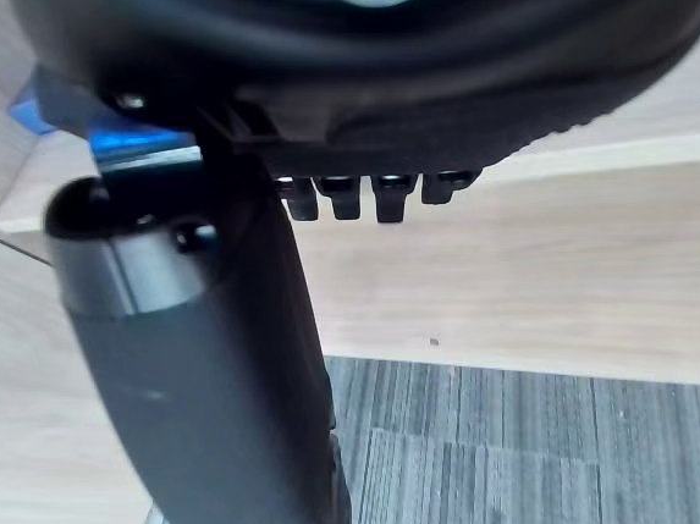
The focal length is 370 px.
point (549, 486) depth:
48.1 centimetres.
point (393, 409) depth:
59.5 centimetres.
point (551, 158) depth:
18.5 centimetres.
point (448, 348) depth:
54.9 centimetres.
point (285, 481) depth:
6.4 centimetres.
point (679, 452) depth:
45.0 centimetres.
